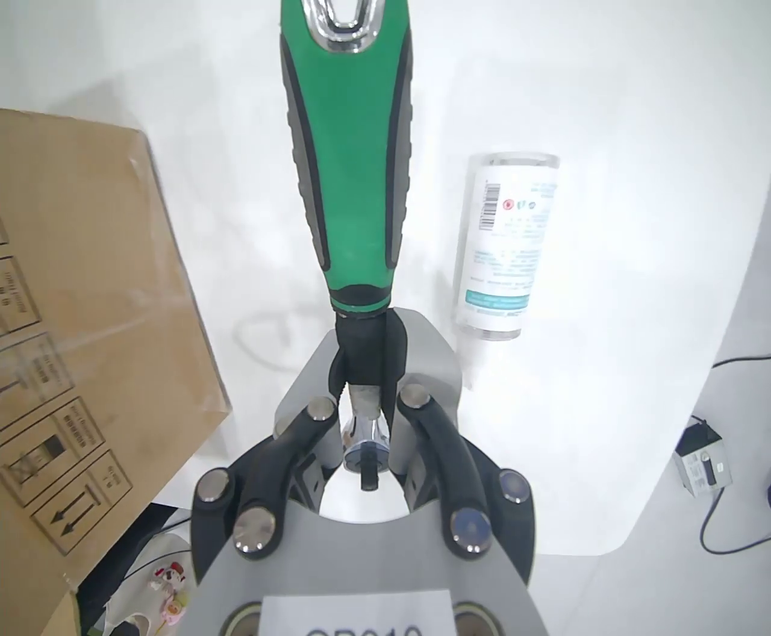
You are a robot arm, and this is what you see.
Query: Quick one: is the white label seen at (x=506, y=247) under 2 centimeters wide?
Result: No.
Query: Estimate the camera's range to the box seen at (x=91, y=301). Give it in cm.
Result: ~16.4 centimeters.
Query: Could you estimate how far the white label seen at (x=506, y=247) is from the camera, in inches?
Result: ~5.7 inches.
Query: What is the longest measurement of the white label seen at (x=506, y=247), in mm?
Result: ~85 millimeters.
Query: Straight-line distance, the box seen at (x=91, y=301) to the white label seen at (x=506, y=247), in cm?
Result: ~23.3 centimeters.
